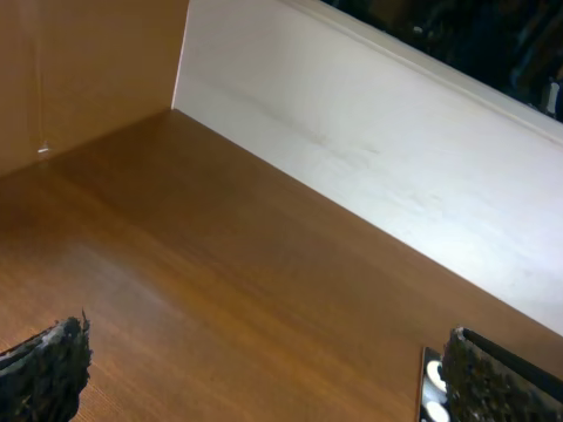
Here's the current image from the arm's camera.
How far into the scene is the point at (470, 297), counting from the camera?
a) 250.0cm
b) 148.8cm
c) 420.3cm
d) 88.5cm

d

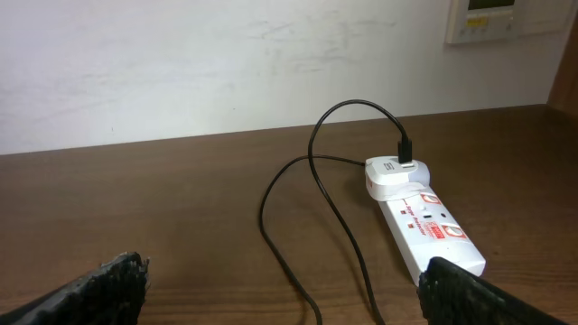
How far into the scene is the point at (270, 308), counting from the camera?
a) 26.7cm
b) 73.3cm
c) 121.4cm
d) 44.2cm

a

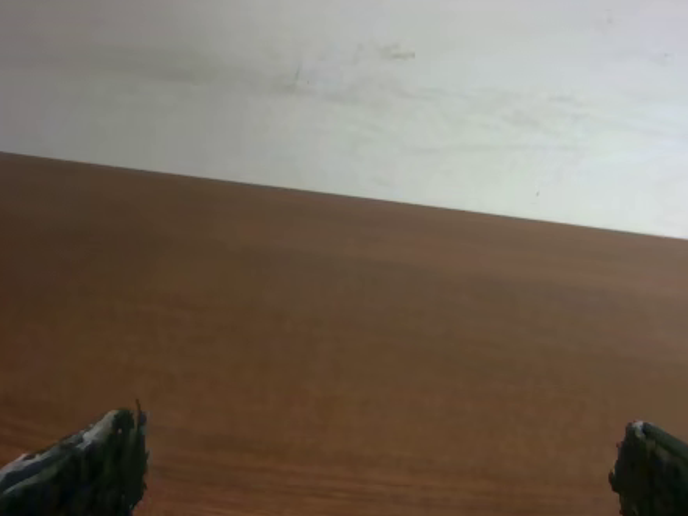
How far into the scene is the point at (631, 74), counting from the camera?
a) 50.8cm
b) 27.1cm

a

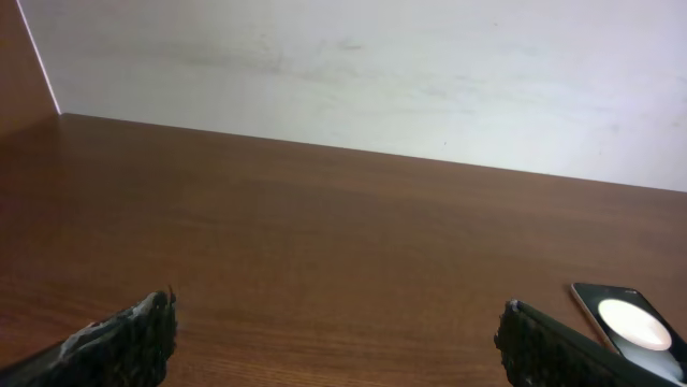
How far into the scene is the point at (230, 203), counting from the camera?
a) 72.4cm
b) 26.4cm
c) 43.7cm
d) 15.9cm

c

